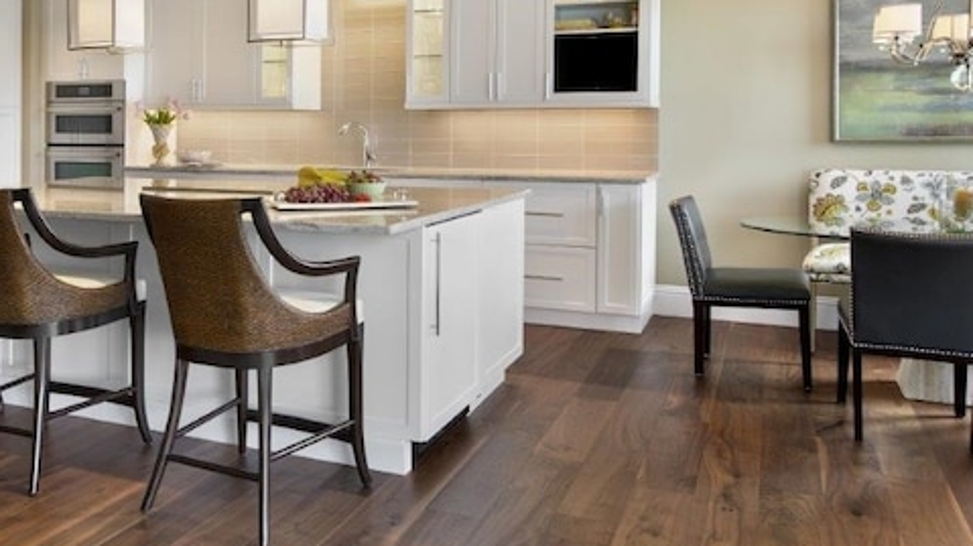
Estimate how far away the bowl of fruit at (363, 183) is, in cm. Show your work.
Opposite edges: (346, 185), (385, 185)
Real size ≈ 14.6 cm
Size in pixels = 385 - 346 = 39 px
Focal length ≈ 950 px
Depth = focal length × real size / size in pixels = 950 × 14.6 / 39 = 355.6 cm
